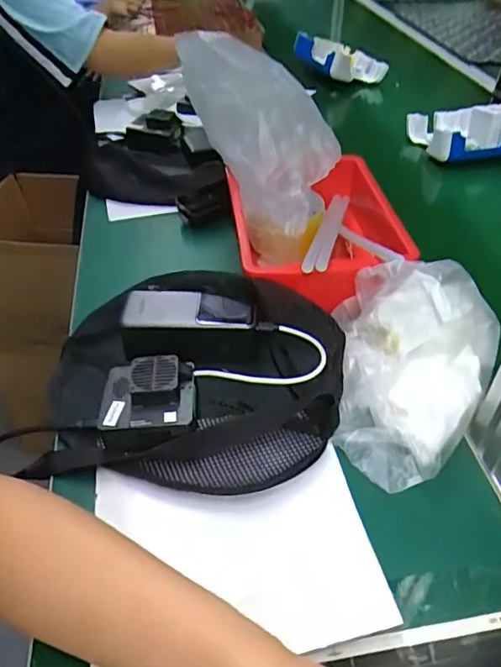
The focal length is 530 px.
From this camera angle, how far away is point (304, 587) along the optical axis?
45.2cm

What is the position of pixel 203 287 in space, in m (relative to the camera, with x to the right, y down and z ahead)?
(-0.046, -0.046, 0.529)

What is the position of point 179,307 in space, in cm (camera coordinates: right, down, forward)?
(-6.8, -2.5, 50.9)

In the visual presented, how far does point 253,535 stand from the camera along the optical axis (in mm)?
441

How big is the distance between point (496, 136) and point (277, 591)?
2.383ft

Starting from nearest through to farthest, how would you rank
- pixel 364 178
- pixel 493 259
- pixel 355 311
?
pixel 355 311 → pixel 364 178 → pixel 493 259

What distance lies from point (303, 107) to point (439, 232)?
1.522 ft

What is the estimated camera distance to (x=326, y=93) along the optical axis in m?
1.071

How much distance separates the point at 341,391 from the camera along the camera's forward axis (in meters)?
0.450

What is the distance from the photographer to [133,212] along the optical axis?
741mm

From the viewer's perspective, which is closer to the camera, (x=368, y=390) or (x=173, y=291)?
(x=368, y=390)

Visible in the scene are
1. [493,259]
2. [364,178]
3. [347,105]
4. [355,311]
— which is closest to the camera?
[355,311]

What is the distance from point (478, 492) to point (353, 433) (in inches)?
4.42

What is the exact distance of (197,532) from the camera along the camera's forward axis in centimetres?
43.7

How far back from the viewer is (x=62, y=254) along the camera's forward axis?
94.4 cm

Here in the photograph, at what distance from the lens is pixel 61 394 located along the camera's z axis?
1.581 ft

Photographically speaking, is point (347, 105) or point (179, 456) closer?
point (179, 456)

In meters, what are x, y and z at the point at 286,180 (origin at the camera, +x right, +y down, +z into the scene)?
(0.038, -0.164, 0.570)

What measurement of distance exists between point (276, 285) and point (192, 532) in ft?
0.792

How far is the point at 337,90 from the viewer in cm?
107.5

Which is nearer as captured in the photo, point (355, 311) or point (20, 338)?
point (355, 311)

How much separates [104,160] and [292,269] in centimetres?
55.9

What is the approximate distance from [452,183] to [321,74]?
0.371 metres
